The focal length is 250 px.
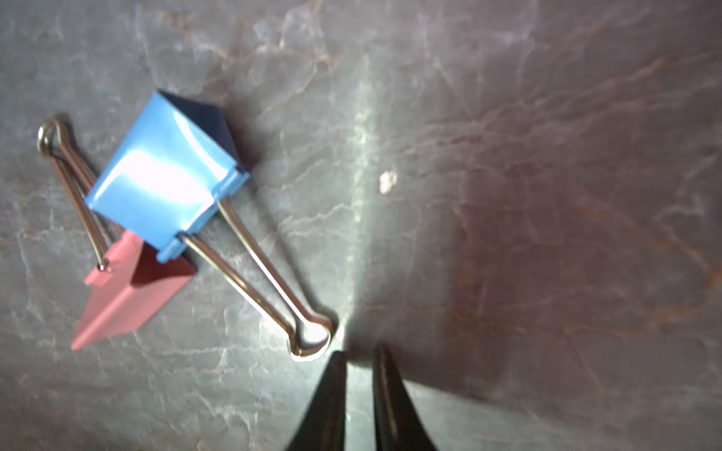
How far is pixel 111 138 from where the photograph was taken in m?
0.116

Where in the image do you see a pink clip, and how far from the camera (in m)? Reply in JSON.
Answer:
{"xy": [125, 300], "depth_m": 0.098}

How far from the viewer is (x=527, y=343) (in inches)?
3.29

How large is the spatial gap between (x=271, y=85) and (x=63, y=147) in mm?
112

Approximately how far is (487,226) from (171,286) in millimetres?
128

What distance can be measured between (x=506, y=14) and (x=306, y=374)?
5.41 inches

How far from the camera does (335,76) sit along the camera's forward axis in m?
0.086

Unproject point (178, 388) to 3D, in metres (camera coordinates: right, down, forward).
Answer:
(-0.093, 0.081, 0.132)

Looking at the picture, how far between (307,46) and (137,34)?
0.250 feet

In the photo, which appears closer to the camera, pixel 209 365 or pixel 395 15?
pixel 395 15

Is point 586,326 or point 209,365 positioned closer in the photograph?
point 586,326

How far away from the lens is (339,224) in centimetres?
9.4

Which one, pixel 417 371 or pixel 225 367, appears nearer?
pixel 417 371

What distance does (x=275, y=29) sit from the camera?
0.289 feet

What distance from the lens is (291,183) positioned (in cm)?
9.6

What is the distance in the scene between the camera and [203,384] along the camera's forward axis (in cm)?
12.7

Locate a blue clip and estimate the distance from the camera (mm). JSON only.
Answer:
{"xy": [164, 183], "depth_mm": 88}

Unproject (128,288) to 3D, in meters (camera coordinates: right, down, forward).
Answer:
(-0.085, 0.023, 0.094)

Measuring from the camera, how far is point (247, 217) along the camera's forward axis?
10.4cm
